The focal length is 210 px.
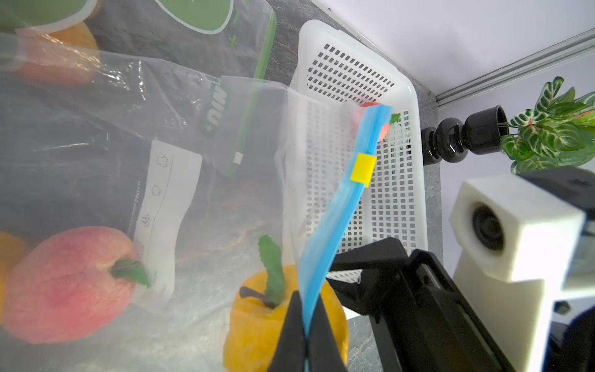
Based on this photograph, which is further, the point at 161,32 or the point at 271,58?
the point at 271,58

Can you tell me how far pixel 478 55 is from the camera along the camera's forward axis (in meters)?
0.545

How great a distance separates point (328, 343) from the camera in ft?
0.214

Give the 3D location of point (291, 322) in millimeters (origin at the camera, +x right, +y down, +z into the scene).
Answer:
(-3, 46, 73)

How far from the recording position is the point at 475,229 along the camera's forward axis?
75mm

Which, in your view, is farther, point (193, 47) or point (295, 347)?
point (193, 47)

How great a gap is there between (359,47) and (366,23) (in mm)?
246

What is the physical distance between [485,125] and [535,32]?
27.3 centimetres

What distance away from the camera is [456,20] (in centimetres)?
46.4

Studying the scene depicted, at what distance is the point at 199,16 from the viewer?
0.273 m

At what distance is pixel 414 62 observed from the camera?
580mm

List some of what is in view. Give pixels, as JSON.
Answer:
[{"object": "blue zipper strip", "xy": [335, 219]}]

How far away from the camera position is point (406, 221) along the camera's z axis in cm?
37.6

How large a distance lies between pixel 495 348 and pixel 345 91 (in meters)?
0.367

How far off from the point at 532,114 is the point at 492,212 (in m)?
0.409

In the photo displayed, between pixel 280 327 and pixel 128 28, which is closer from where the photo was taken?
pixel 280 327

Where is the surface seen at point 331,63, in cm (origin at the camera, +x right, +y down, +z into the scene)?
(4.8, -17.3, 32.1)

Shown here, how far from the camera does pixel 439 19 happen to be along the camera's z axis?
0.464 m
